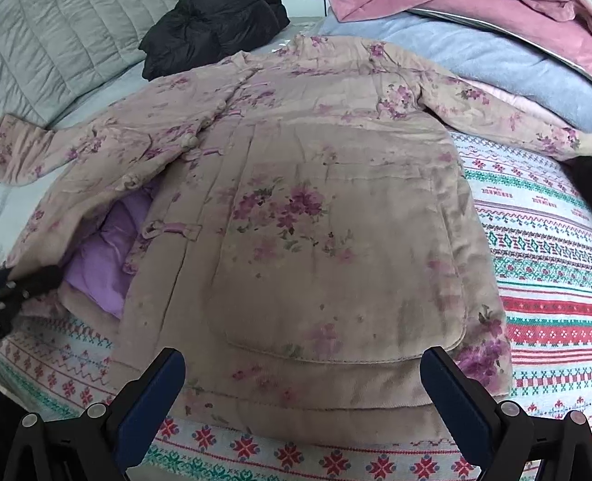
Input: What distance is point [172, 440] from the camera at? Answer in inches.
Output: 5.9 in.
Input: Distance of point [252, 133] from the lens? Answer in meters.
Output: I'd estimate 0.326 m.
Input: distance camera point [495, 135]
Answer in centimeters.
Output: Roughly 30.4 cm.
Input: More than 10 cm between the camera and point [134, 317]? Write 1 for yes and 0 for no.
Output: 1
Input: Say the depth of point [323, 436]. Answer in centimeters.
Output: Close to 13.6 cm.
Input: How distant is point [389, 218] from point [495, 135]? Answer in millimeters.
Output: ~256 mm
